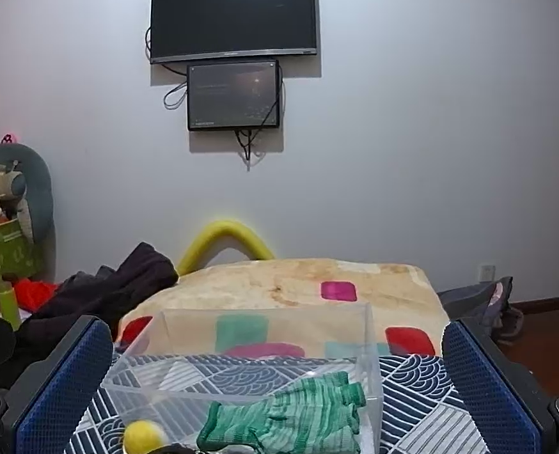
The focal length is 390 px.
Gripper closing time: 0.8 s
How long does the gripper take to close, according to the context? The gripper takes 0.8 s to close.
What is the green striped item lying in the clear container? It is a knitted work glove.
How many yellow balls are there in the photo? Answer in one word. One
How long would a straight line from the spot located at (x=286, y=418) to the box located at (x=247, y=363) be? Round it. 0.2 m
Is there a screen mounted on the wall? Yes, there is a screen mounted on the wall.
